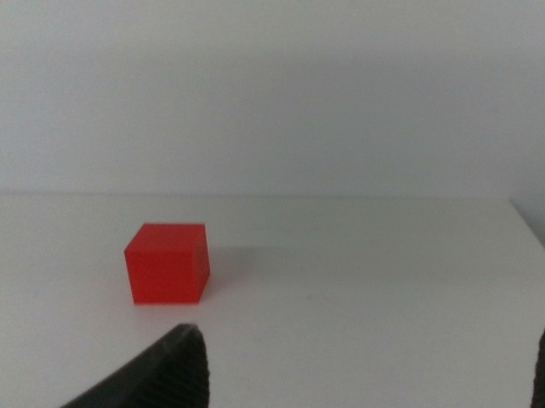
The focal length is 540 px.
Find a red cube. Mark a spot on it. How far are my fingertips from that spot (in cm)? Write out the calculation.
Where the fingertips would meet: pixel (371, 365), depth ≈ 11.9 cm
Red cube: pixel (166, 252), depth ≈ 43.0 cm
Forward = object depth − fingertip depth = 43.0 − 11.9 = 31.1 cm
Right of the fingertips ≈ -14.3 cm
Down from the fingertips ≈ -0.5 cm
Total distance = √(forward² + right² + down²) = √(31.1² + (-14.3)² + (-0.5)²) = 34.2 cm
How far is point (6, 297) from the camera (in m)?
0.456
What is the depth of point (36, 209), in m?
0.618
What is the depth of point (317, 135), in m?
0.625
